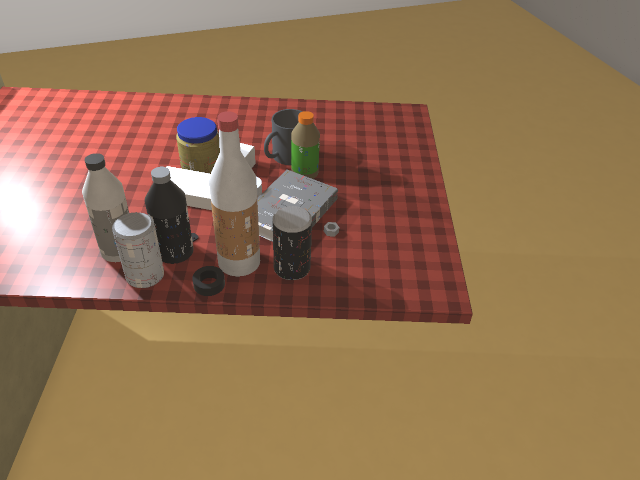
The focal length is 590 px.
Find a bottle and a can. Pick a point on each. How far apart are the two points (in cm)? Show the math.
Bottle: at (103, 204), depth ≈ 97.3 cm
Can: at (138, 249), depth ≈ 95.5 cm
Gap in the image plane ≈ 9.7 cm
Depth gap = 97.3 - 95.5 = 1.8 cm
Distance = √(gap in the image plane² + depth gap²) = √(9.7² + 1.8²) = 9.9 cm
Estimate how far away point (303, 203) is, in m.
1.159
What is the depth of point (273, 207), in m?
1.147
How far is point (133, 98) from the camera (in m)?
1.478
